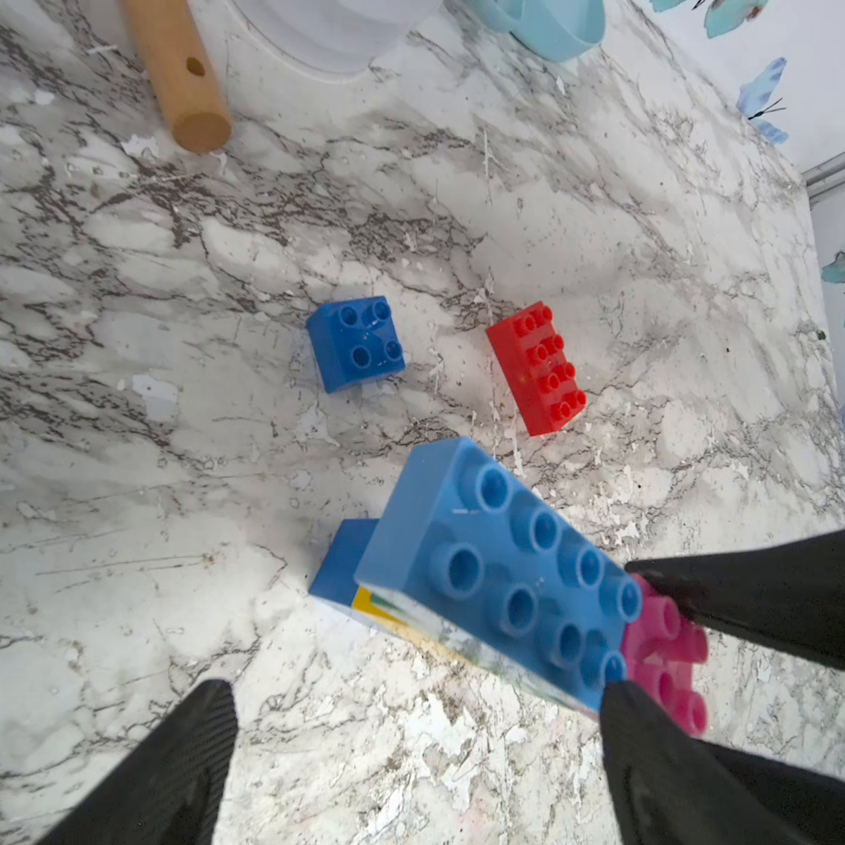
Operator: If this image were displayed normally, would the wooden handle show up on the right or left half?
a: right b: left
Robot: b
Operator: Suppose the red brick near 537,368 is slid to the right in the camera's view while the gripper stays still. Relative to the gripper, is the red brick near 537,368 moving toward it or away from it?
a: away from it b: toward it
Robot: a
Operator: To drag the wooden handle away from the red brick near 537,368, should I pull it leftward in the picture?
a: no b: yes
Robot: b
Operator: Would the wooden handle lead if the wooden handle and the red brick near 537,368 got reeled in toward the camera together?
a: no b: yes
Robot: b
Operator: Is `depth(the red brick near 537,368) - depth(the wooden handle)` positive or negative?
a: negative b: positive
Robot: b
